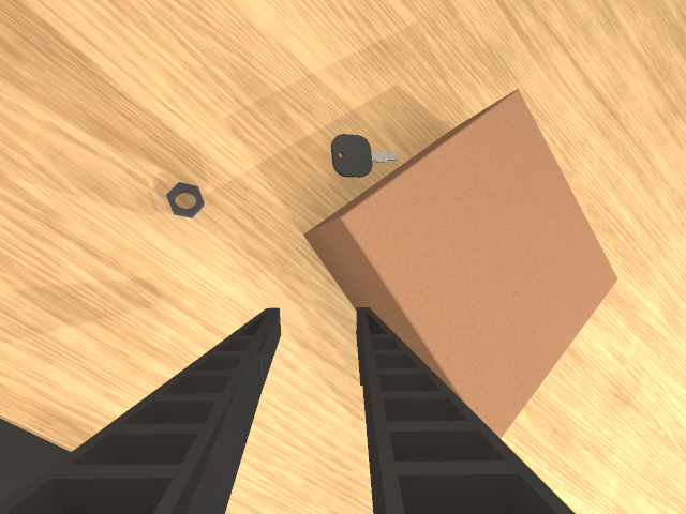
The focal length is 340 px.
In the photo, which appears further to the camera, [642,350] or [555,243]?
[642,350]

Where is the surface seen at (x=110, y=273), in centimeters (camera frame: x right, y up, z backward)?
(-11.5, -0.8, -17.1)

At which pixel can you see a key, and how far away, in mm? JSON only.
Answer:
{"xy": [356, 155], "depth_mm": 228}

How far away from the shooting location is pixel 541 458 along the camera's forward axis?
276 mm

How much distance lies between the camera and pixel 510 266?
0.197m

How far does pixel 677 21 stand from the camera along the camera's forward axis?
42.7 centimetres

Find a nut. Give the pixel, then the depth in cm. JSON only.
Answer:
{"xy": [188, 190], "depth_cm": 18.2}

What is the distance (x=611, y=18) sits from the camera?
0.368 metres

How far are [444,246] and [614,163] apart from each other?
0.294 m

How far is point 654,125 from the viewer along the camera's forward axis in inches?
15.15

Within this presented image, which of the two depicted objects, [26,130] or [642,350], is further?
[642,350]

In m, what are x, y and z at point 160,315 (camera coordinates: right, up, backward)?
(-0.095, -0.030, -0.178)

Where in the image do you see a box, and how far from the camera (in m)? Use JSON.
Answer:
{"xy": [474, 258], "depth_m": 0.187}

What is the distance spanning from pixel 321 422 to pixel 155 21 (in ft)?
0.808

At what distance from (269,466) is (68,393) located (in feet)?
0.353

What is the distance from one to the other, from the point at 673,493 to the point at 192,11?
57.9 centimetres

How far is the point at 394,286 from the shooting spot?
166 millimetres

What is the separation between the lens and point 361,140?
230 mm

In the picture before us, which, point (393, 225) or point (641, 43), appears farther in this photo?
point (641, 43)

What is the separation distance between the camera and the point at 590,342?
0.311m
